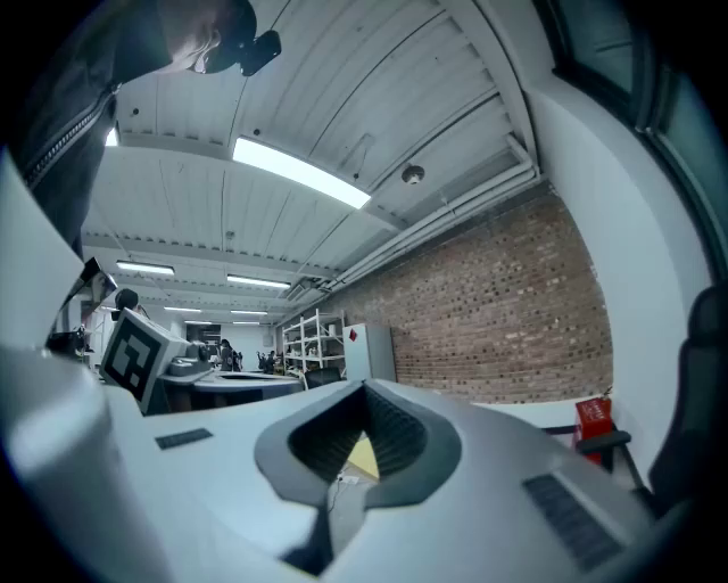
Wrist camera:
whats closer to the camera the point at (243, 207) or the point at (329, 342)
the point at (243, 207)
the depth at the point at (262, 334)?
roughly 5.14 meters
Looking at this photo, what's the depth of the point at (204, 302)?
roughly 3.95 meters
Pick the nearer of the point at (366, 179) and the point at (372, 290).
the point at (366, 179)
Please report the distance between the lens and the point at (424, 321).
roughly 2.26 meters
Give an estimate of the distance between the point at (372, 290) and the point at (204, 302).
roughly 4.92 meters
